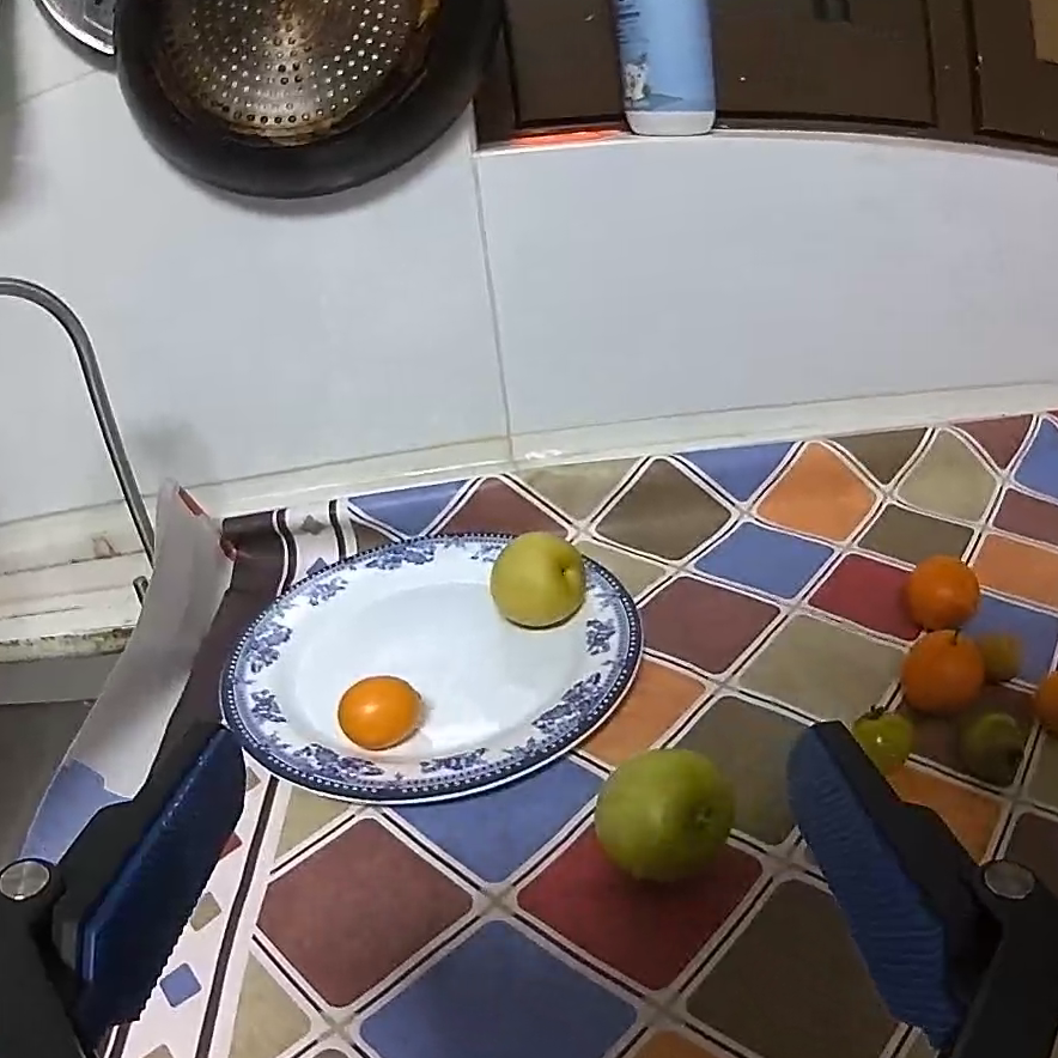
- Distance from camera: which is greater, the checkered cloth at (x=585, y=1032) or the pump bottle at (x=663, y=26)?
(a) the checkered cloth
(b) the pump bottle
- b
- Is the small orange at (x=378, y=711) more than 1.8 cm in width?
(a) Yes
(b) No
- a
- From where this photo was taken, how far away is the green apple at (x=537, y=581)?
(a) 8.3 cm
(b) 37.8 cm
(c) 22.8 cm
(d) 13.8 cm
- b
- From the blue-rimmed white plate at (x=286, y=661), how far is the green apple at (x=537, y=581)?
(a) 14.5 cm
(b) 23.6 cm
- a
